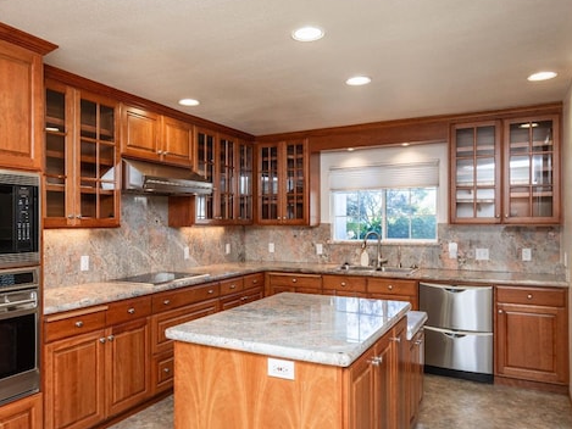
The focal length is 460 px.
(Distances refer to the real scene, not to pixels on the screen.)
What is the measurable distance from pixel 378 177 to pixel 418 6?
307 centimetres

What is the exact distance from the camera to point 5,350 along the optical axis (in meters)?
2.32

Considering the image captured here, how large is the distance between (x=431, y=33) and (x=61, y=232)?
2.84 meters

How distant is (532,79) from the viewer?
11.7 feet

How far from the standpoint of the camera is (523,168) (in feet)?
14.7

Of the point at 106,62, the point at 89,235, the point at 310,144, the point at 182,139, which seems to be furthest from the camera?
the point at 310,144

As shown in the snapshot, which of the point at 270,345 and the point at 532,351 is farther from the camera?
the point at 532,351

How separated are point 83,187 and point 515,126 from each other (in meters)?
3.81

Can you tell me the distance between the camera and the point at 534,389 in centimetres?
406

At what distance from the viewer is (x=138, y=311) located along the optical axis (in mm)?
3267

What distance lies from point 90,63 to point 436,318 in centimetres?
353

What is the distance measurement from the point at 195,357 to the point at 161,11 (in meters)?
1.65

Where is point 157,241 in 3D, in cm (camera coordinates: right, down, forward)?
(-125, 27, 440)

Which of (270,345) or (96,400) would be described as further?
(96,400)

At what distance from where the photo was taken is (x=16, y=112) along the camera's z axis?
2.38 meters

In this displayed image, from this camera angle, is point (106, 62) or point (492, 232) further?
point (492, 232)

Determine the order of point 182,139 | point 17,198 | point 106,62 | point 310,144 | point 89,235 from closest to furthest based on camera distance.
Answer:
point 17,198, point 106,62, point 89,235, point 182,139, point 310,144

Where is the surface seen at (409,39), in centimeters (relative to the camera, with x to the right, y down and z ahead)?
(68, -98, 268)

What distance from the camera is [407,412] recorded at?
9.32 feet

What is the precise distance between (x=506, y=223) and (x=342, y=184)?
175 cm

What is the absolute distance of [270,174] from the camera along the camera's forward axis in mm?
5553

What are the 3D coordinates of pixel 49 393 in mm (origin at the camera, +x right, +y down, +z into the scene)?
(-1390, 1050, 2594)

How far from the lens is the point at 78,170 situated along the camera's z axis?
312cm
